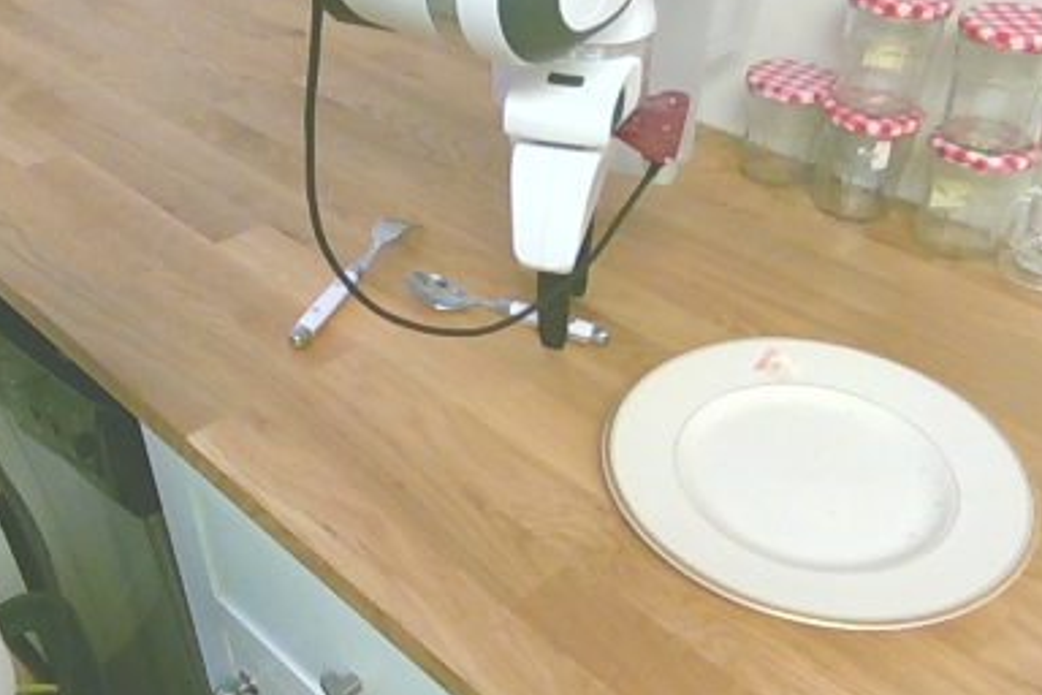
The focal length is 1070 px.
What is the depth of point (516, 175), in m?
0.626
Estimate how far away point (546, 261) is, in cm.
64.9
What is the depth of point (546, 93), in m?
0.618
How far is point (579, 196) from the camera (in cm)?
62.3
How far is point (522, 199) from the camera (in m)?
0.631
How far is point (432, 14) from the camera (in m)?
0.555
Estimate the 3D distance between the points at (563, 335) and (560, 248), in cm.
11.0
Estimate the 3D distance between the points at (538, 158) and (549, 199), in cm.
2.4
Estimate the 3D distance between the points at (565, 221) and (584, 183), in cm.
2.5
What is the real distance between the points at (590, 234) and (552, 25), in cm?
26.2
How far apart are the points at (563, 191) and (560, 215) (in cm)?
1.5
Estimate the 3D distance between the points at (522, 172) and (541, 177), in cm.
1.2
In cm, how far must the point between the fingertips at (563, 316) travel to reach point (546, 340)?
4.9
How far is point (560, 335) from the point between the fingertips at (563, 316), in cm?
5.2
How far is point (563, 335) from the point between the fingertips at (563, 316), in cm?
5.3
